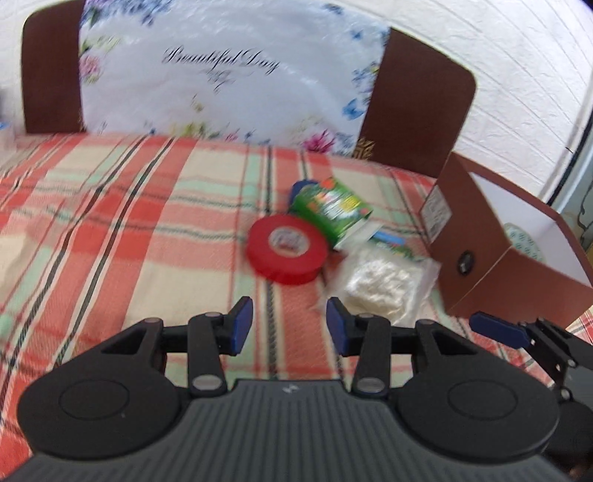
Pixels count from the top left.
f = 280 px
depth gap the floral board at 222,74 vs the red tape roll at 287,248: 4.0 inches
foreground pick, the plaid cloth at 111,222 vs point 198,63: the plaid cloth at 111,222
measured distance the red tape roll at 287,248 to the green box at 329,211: 2.2 inches
